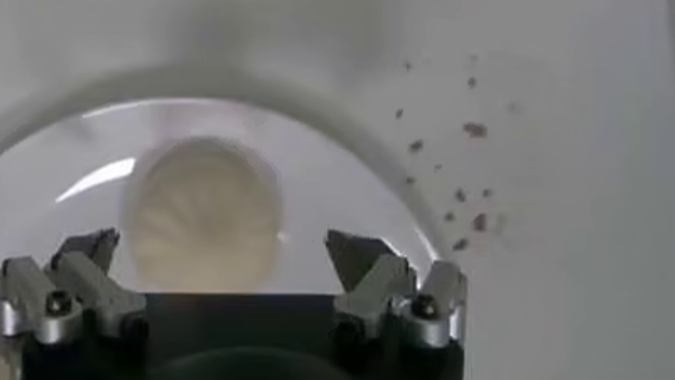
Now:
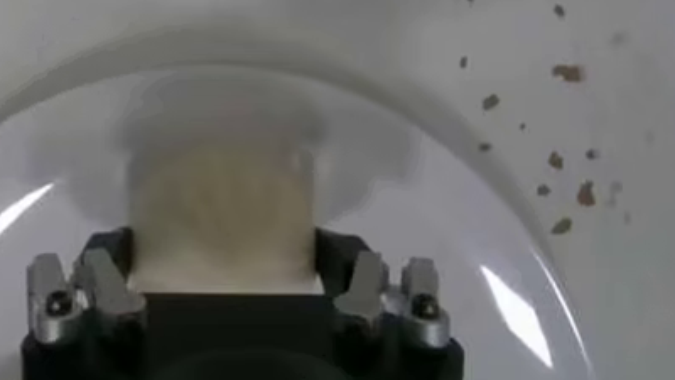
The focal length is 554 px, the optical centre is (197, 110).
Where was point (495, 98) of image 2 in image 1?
[419, 144]
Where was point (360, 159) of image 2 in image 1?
[313, 182]
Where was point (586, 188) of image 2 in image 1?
[480, 218]
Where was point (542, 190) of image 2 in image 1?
[448, 216]
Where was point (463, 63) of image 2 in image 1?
[398, 114]
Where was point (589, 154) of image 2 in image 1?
[485, 193]
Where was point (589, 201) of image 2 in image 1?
[482, 229]
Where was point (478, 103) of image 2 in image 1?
[406, 146]
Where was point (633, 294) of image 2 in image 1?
[511, 303]
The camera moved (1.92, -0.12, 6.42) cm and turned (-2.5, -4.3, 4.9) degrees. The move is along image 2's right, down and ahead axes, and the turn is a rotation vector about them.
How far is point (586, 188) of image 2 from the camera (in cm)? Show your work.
In image 1: (480, 218)
Lens distortion: small
Without the rotation = (480, 218) rotated by (2.5, 4.3, -4.9) degrees = (540, 170)
Parallax in x = 540 − 586 = -46 px
Pixels from centre = 540 − 197 = 343 px
Depth = (focal length × move right − pixels from centre × move ahead) / parallax = (554 × 1.92 − 343 × 6.42) / (-46) = (1063.68 − 2202.06) / (-46) = -1138.38 / (-46) = 24.7 cm
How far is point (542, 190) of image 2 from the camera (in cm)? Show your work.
In image 1: (448, 216)
Lens distortion: small
Without the rotation = (448, 216) rotated by (2.5, 4.3, -4.9) degrees = (506, 170)
Parallax in x = 506 − 542 = -36 px
Pixels from centre = 506 − 197 = 309 px
Depth = (focal length × move right − pixels from centre × move ahead) / parallax = (554 × 1.92 − 309 × 6.42) / (-36) = (1063.68 − 1983.78) / (-36) = -920.1 / (-36) = 25.6 cm
